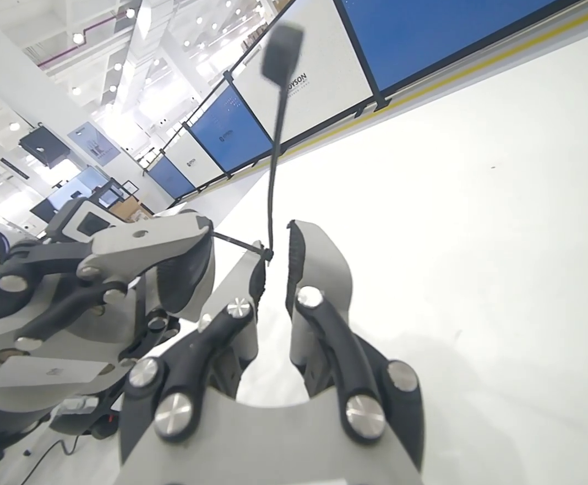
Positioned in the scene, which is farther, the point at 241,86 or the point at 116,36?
the point at 116,36

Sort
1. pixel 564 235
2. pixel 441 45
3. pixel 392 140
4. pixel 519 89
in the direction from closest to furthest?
pixel 564 235
pixel 519 89
pixel 392 140
pixel 441 45

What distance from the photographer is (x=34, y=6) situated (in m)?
4.801

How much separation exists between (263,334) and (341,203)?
21.6 centimetres

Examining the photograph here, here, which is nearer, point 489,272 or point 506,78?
point 489,272

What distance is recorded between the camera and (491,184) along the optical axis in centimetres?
24.3

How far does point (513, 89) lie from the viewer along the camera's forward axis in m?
0.316

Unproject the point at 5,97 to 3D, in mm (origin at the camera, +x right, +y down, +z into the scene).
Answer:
(-4606, -2329, 3661)

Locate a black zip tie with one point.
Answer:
[276, 150]

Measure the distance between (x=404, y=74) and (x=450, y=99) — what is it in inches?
87.12

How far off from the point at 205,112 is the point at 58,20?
5303 mm

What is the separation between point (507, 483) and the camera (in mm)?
117

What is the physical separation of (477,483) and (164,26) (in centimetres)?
907.9

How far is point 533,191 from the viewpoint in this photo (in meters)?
0.216

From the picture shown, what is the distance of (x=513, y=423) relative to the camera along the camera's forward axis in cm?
13.0

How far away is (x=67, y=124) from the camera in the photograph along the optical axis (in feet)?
13.539

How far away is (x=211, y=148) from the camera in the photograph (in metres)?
3.924

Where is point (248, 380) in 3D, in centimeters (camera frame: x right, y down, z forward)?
(-4.4, 13.6, 24.1)
